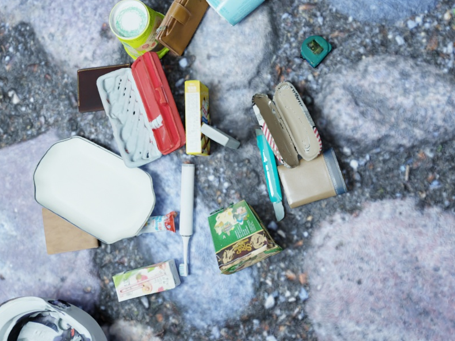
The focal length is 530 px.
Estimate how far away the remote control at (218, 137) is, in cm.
98.9
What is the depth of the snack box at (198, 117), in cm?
102.5
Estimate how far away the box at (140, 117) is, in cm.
104.4
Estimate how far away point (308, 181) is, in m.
0.99
